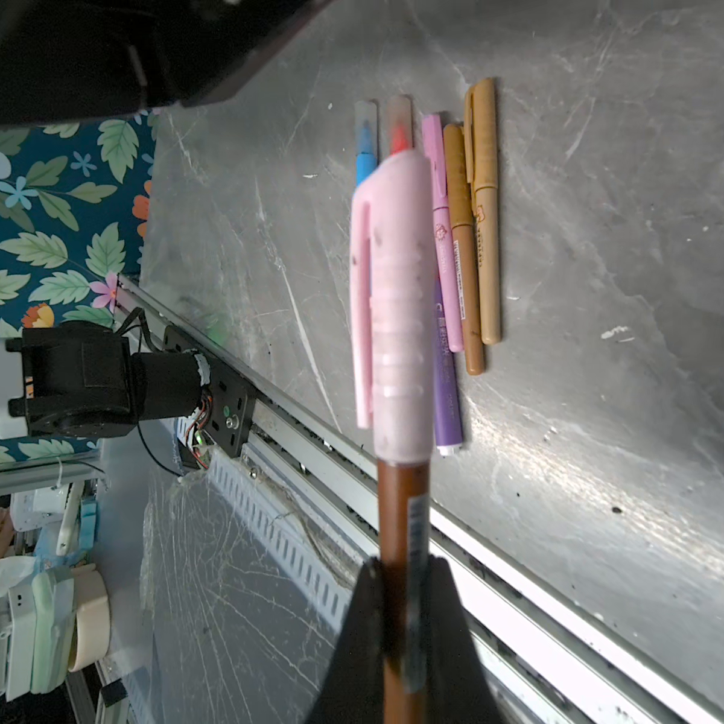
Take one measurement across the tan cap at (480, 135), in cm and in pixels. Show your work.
Actual span ≈ 5.5 cm
Edge pixels: (478, 82), (482, 187)
Span in pixels = √((482 − 478)² + (187 − 82)²) = 105 px
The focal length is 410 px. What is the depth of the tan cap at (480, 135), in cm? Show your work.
Distance from the camera = focal length × actual span ÷ span in pixels = 410 × 5.5 ÷ 105 = 21.5 cm
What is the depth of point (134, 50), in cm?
9.8
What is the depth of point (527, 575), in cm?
21.6
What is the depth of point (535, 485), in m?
0.214
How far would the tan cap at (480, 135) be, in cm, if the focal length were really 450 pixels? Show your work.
Distance from the camera = focal length × actual span ÷ span in pixels = 450 × 5.5 ÷ 105 = 23.6 cm
